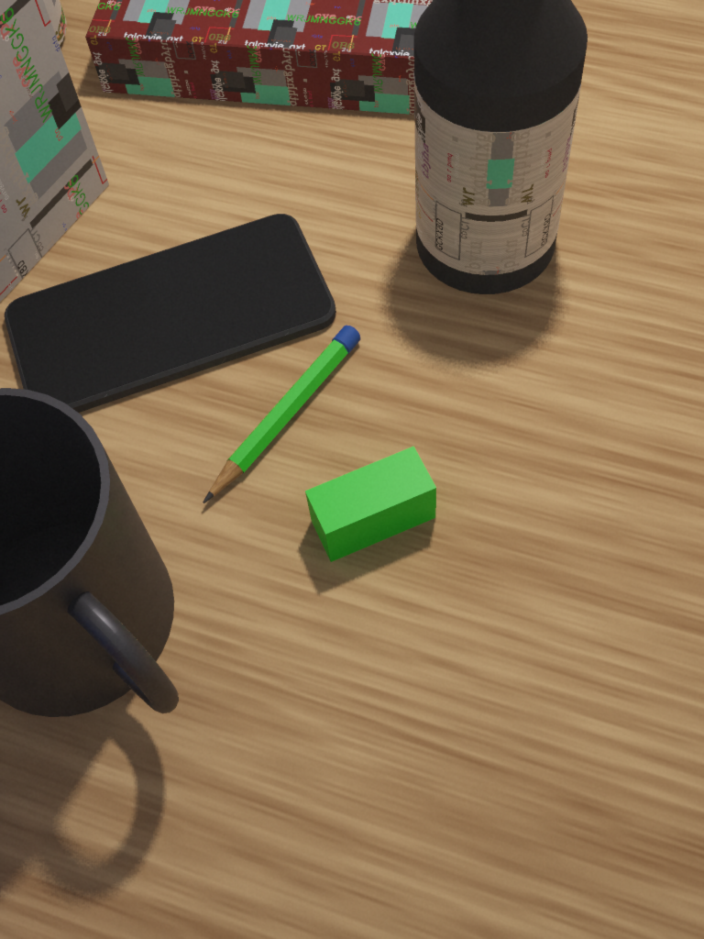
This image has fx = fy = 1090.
1. the depth at the pencil near 286,408 in inches?
19.3
2. Compute the depth of the block near 372,503 in camera coordinates. Measure in inches.
17.5
3. How far from the camera would you say the phone near 170,314 is in inches?
20.5
4. What is the direct line distance between the block near 372,503 and the box near 260,50 in inches?
10.4
5. Determine the distance from the phone near 170,314 to the pencil near 286,408. Measure in inches.
3.2
6. Which of these is closer to the viewer: the box near 260,50 or point 75,670?
point 75,670
